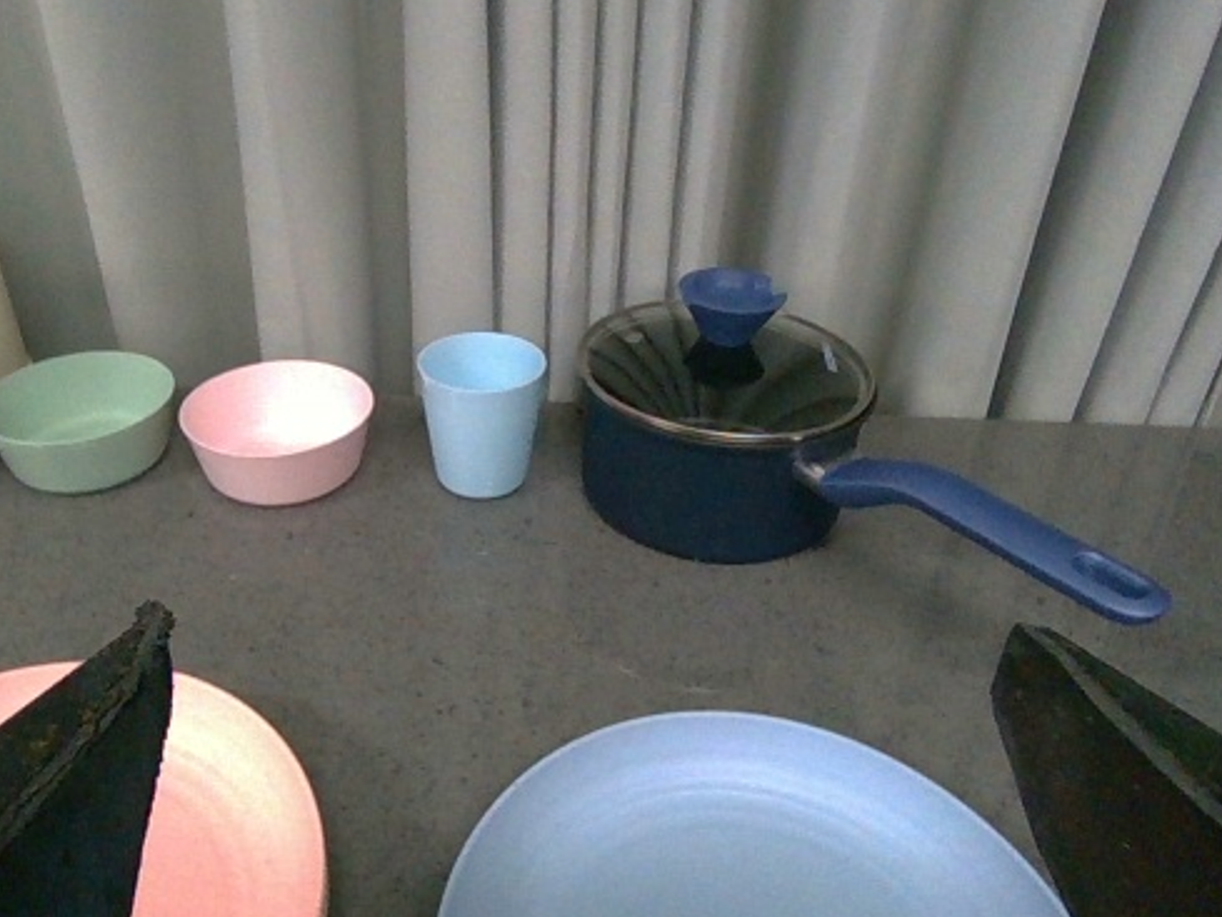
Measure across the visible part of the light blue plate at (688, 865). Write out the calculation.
Physical span ≈ 21.2 cm
Edge pixels: (458, 864), (1028, 864)
Span in the image = 1028 − 458 = 570 px
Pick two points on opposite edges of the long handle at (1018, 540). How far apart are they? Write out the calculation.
Physical span ≈ 15.5 cm
Edge pixels: (837, 465), (1167, 602)
Span in the image = √((1167 − 837)² + (602 − 465)²) = 357 px
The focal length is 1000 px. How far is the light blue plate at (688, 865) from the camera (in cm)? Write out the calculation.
Distance from the camera = focal length × physical span ÷ span in the image = 1000 × 21.2 ÷ 570 = 37.2 cm
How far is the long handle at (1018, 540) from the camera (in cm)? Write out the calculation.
Distance from the camera = focal length × physical span ÷ span in the image = 1000 × 15.5 ÷ 357 = 43.4 cm
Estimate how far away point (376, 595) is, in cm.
52.8
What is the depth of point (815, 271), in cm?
64.8
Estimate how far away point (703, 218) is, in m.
0.63
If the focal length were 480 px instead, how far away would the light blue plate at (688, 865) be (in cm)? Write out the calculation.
Distance from the camera = focal length × physical span ÷ span in the image = 480 × 21.2 ÷ 570 = 17.9 cm
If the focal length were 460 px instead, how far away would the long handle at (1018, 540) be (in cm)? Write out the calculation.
Distance from the camera = focal length × physical span ÷ span in the image = 460 × 15.5 ÷ 357 = 20.0 cm
